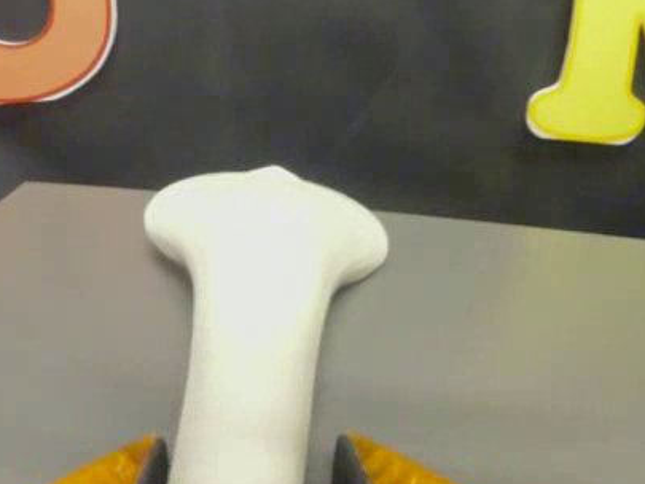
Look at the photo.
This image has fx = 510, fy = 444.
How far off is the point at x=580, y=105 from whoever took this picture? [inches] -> Approximately 14.9in
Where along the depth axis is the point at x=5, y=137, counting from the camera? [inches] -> Approximately 16.6in
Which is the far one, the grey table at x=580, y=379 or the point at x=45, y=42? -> The point at x=45, y=42
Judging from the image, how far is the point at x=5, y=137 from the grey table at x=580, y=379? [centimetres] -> Approximately 50.7cm
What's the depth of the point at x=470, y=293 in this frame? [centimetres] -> Approximately 18.9cm
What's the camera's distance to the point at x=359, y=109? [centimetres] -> Approximately 40.1cm
